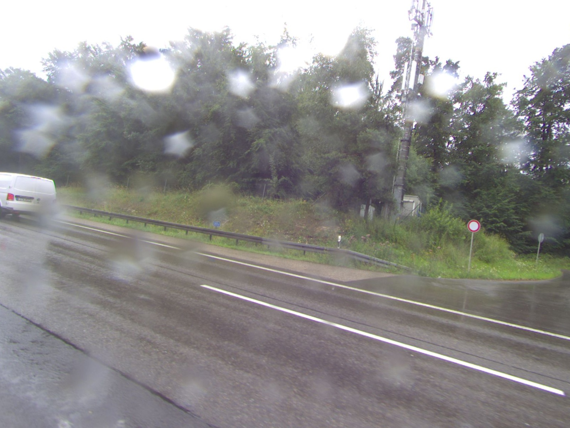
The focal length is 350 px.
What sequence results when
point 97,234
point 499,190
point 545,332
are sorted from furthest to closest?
point 499,190 > point 97,234 > point 545,332

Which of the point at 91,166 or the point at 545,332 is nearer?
the point at 545,332

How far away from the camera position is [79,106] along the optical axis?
1775 inches

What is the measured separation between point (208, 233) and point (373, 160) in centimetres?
973

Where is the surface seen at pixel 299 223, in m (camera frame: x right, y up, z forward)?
(0.82, -0.53, 19.38)

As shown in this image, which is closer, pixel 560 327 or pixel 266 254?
pixel 560 327

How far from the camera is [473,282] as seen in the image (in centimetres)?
1411

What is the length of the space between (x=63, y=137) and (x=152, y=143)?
19807 mm

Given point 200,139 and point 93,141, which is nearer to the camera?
point 200,139

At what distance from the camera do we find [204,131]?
32460 millimetres

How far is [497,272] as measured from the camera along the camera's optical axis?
17084 millimetres

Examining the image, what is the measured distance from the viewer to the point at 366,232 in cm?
1893

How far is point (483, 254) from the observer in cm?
2068

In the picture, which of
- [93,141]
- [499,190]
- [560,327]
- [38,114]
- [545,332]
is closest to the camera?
[545,332]

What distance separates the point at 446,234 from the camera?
19.7 metres

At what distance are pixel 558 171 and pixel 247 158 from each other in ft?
125

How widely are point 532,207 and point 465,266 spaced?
3235 cm

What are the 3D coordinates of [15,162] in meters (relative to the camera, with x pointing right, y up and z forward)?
(-42.43, 7.71, 58.91)

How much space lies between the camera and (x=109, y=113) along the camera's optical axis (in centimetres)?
3899

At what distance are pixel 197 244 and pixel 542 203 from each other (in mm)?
40411

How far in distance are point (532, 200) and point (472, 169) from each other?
7657 millimetres

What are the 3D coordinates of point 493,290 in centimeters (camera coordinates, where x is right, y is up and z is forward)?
(767, -270, 1236)

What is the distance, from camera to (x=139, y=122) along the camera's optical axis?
37970 mm
